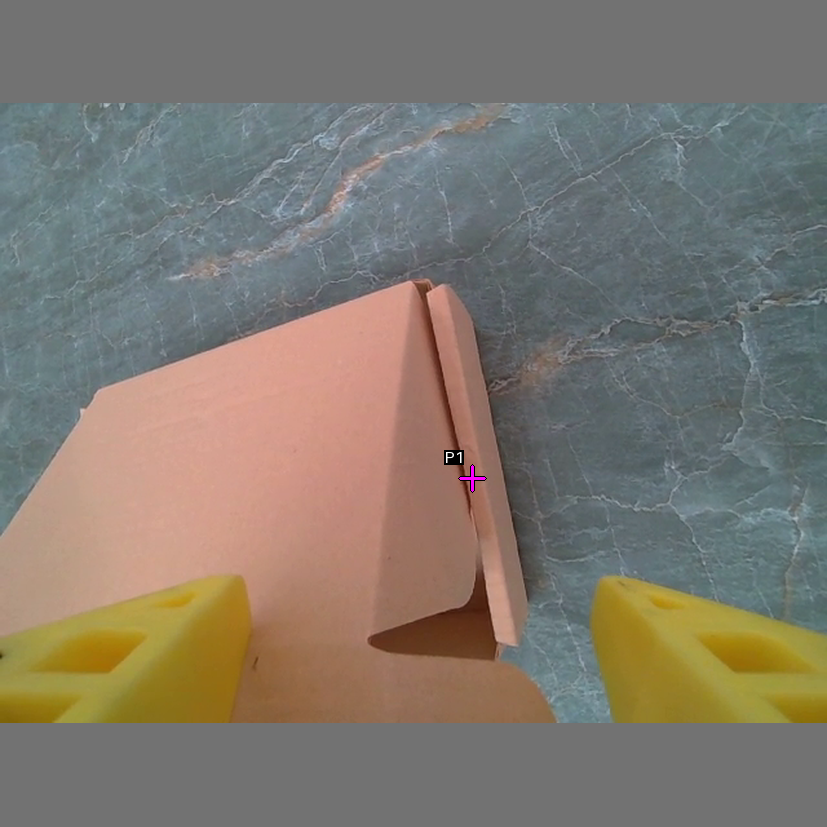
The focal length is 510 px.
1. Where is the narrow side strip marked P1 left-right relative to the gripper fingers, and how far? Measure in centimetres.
1.5 centimetres right.
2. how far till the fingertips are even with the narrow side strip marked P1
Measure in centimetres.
5.0 centimetres.
